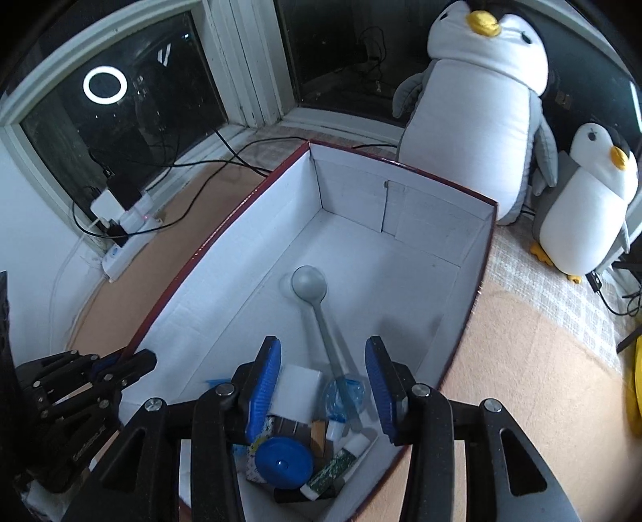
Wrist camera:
Pixel column 293, row 180 is how far from the camera?
A. 23.0 cm B. 13.5 cm C. 39.3 cm
A
Of pixel column 493, row 349 and pixel column 283, row 466, which sits deeper in the scene?
A. pixel column 493, row 349 B. pixel column 283, row 466
A
Let me know the depth of pixel column 130, row 298.
A. 28.5 cm B. 17.0 cm
A
Could you estimate how far pixel column 507, row 348 is from the camera?
A. 38.8 cm B. 19.8 cm C. 5.1 cm D. 10.1 cm
B
What is the distance between pixel column 293, row 180 and pixel column 493, row 349, measured point to point?
A. 18.7 cm B. 26.5 cm
B
Estimate the camera's range to pixel column 119, row 200.
A. 3.0 cm B. 28.1 cm C. 13.3 cm D. 6.3 cm
B
